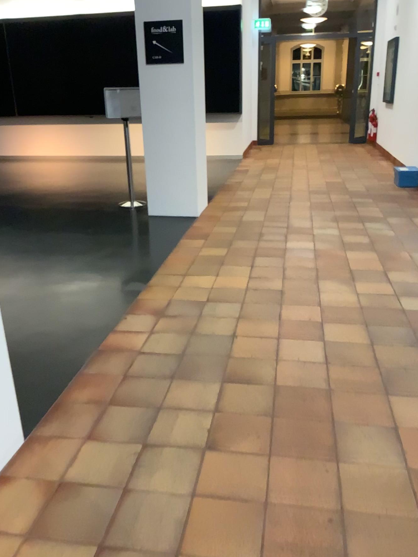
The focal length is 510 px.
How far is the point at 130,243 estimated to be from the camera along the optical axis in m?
4.75

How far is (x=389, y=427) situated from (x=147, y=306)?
5.69ft

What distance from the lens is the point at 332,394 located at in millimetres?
2342

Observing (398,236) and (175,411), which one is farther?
(398,236)

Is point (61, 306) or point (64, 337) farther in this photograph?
point (61, 306)

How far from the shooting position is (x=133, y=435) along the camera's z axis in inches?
82.6

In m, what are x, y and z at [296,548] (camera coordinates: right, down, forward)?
(0.27, 0.83, 1.56)

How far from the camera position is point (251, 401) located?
2307 millimetres

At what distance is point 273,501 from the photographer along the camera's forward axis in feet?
5.71

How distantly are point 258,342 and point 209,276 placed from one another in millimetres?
1115

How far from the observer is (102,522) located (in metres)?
1.67

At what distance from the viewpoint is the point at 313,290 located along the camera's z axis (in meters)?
3.54

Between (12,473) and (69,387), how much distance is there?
592 millimetres

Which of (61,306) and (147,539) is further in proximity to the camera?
(61,306)

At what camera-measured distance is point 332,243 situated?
456 centimetres

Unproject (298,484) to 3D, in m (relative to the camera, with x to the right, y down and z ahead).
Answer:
(0.32, 0.74, 1.81)

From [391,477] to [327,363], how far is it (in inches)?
32.2

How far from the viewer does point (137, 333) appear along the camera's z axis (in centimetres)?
298

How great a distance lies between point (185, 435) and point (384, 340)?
4.41ft

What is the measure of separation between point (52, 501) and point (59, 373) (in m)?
0.89

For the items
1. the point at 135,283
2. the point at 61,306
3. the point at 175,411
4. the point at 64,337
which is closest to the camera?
the point at 175,411

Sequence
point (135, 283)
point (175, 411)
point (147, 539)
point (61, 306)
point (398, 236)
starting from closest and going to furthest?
point (147, 539)
point (175, 411)
point (61, 306)
point (135, 283)
point (398, 236)

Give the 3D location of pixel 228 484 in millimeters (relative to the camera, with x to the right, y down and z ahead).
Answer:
(68, 741, 1823)
